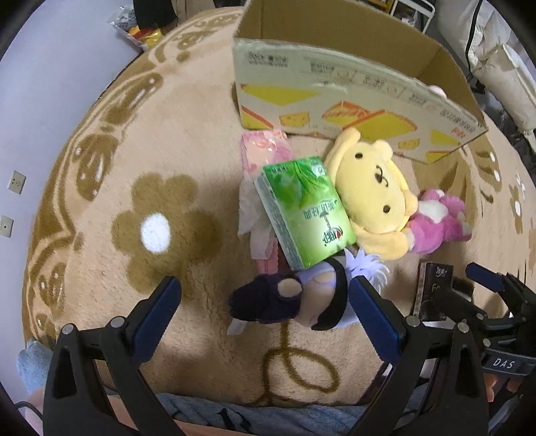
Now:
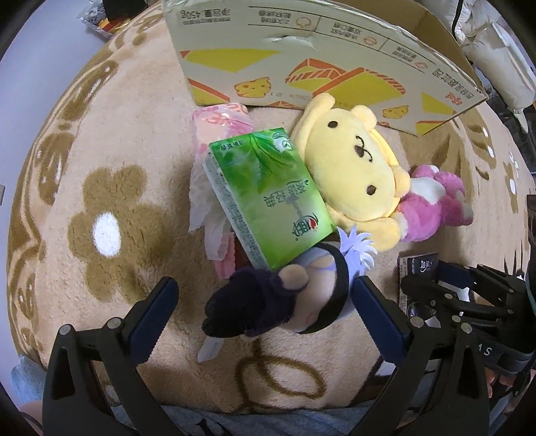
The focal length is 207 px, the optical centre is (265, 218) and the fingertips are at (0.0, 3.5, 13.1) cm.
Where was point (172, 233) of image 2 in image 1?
[221, 235]
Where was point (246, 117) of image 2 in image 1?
[286, 143]
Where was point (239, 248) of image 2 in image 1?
[280, 250]
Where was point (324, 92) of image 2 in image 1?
[351, 127]
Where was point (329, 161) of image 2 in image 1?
[354, 185]
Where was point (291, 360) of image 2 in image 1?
[312, 353]
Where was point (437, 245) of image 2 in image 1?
[442, 258]
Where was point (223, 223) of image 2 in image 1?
[269, 229]
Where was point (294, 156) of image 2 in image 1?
[327, 180]
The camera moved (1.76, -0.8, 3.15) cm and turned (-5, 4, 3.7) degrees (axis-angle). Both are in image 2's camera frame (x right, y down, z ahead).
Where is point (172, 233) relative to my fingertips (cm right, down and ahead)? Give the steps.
Same point in image 1: (221, 235)
Lens distortion: too large to triangulate
Estimated depth ≈ 13.8 cm
Right of the camera ≈ -6.7 cm
Down from the camera ≈ 1.1 cm
Offset = (right, down, depth) - fingertips = (-6.7, 1.1, 13.8) - (0.0, 3.5, 13.1) = (-6.7, -2.4, 0.7) cm
Would the fingertips close on that exact spot? no
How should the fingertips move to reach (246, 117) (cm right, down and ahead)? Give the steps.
Same point in image 1: (286, 143)
Lens distortion: too large to triangulate
Estimated depth ≈ 15.1 cm
Right of the camera ≈ -1.5 cm
Down from the camera ≈ -8.1 cm
Offset = (right, down, depth) - fingertips = (-1.5, -8.1, 15.1) - (0.0, 3.5, 13.1) = (-1.5, -11.6, 2.0) cm
Would the fingertips close on that exact spot? no
